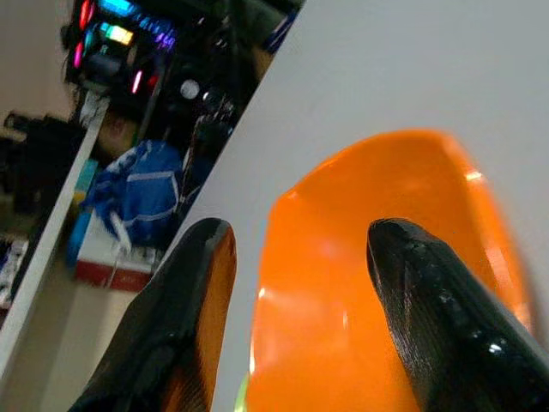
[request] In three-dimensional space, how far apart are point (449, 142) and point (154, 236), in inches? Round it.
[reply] 37 in
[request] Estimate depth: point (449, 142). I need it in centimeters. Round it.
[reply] 18 cm
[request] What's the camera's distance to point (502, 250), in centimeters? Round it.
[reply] 14 cm
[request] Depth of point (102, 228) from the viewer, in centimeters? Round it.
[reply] 105 cm
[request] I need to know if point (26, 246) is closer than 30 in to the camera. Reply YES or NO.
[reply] NO
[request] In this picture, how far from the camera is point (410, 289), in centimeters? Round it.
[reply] 7 cm
